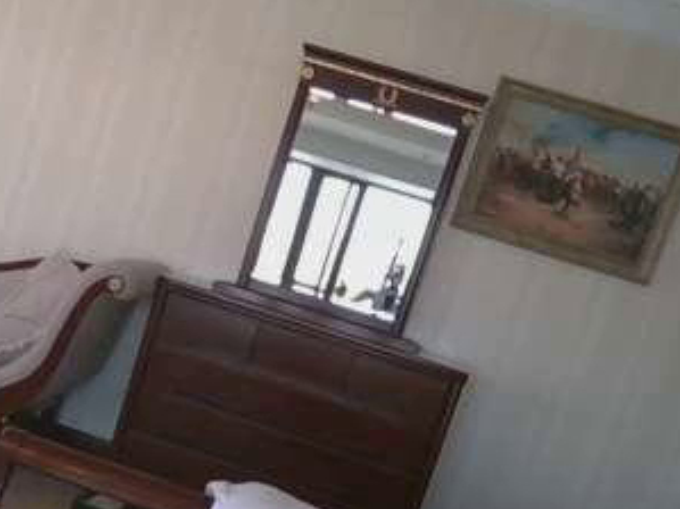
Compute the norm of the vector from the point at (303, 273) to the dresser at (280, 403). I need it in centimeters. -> 64.6
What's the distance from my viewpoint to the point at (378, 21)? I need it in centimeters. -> 372.0
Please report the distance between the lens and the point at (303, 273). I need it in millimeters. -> 3674
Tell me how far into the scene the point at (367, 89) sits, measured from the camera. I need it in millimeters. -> 3673
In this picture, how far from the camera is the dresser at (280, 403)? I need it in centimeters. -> 322.3
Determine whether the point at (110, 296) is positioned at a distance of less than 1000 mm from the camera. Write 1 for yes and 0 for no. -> 0
